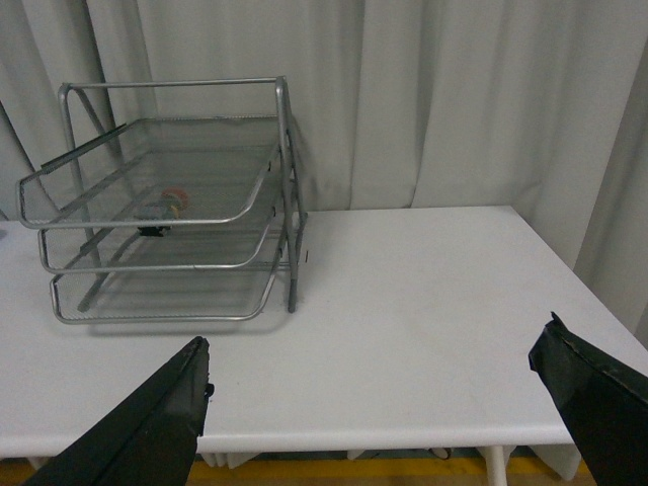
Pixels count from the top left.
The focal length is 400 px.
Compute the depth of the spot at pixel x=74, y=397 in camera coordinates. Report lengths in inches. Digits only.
16.3
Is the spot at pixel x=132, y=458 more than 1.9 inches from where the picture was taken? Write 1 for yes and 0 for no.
1
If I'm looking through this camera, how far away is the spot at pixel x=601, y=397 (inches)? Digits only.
3.0
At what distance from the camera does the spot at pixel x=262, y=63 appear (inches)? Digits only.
24.0
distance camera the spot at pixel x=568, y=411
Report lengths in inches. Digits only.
3.5
